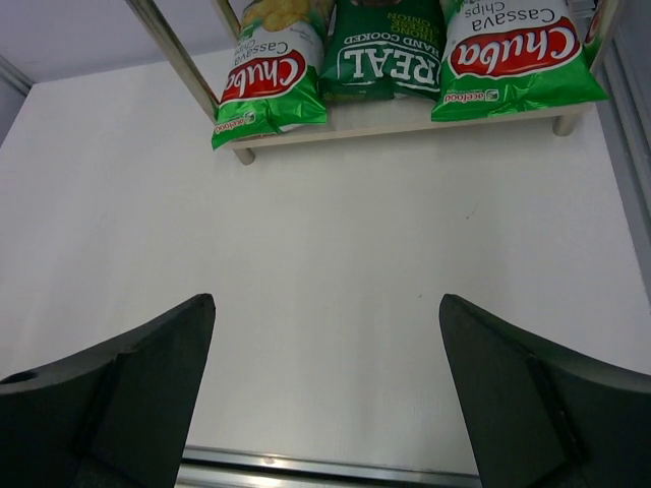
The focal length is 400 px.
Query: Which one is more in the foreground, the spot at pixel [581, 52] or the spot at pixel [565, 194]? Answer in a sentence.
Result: Of the two, the spot at pixel [581, 52] and the spot at pixel [565, 194], the one nearest the camera is the spot at pixel [581, 52].
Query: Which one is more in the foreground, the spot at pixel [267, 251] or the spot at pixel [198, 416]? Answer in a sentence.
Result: Of the two, the spot at pixel [267, 251] and the spot at pixel [198, 416], the one nearest the camera is the spot at pixel [198, 416].
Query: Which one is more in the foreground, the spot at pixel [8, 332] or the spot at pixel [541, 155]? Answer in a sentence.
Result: Of the two, the spot at pixel [8, 332] and the spot at pixel [541, 155], the one nearest the camera is the spot at pixel [541, 155].
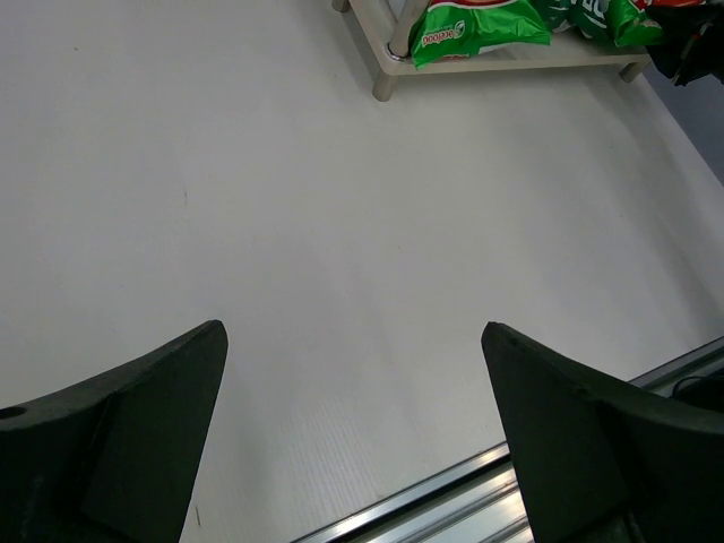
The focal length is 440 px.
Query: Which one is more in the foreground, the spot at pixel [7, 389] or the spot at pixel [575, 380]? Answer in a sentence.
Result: Of the two, the spot at pixel [7, 389] and the spot at pixel [575, 380], the one nearest the camera is the spot at pixel [575, 380].
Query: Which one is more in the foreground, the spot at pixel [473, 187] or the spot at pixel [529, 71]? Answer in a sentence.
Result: Of the two, the spot at pixel [473, 187] and the spot at pixel [529, 71], the one nearest the camera is the spot at pixel [473, 187].
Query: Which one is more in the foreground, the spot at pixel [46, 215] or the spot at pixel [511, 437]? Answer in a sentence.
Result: Of the two, the spot at pixel [46, 215] and the spot at pixel [511, 437], the one nearest the camera is the spot at pixel [511, 437].
